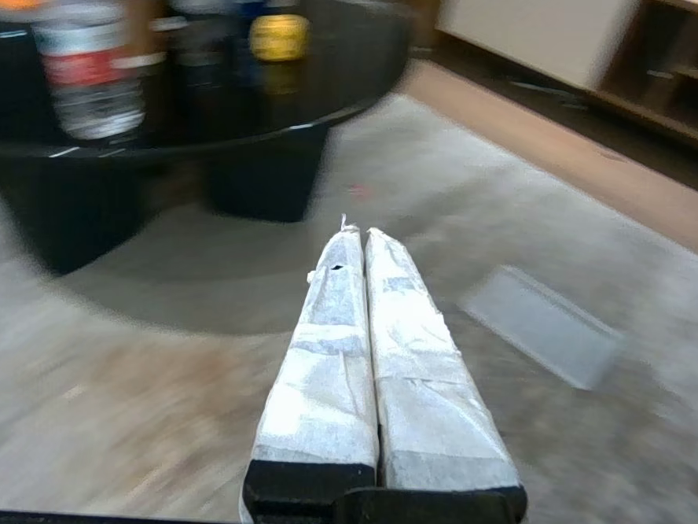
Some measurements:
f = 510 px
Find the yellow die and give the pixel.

<279, 36>

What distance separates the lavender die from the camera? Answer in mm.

No lavender die visible.

